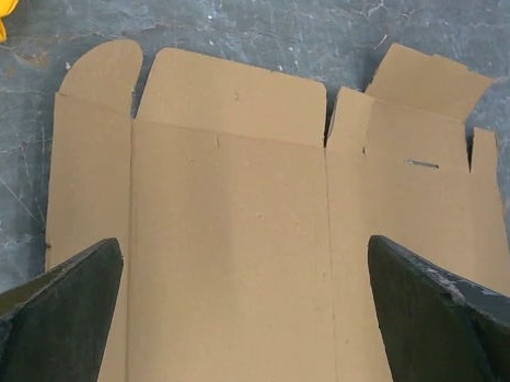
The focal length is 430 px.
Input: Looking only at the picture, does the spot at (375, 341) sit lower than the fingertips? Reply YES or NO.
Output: YES
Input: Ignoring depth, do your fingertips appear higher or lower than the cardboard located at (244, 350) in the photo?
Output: higher
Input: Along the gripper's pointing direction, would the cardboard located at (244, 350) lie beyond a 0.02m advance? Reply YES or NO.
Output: YES
